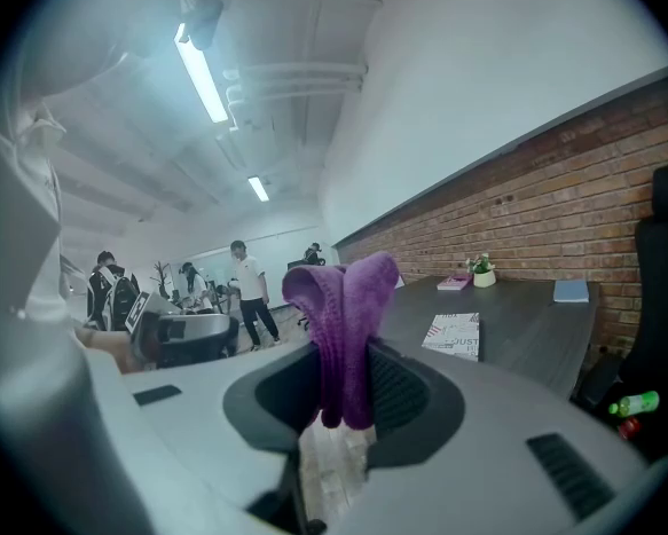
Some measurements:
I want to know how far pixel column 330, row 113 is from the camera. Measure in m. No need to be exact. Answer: about 1.91 meters
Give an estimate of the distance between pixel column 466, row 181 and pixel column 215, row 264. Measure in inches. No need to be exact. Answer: about 210 inches
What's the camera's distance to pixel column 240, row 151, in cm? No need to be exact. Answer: about 206 centimeters
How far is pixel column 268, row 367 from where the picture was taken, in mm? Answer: about 68 millimeters
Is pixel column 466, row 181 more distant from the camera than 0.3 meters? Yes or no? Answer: yes
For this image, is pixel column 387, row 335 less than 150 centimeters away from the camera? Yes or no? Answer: yes
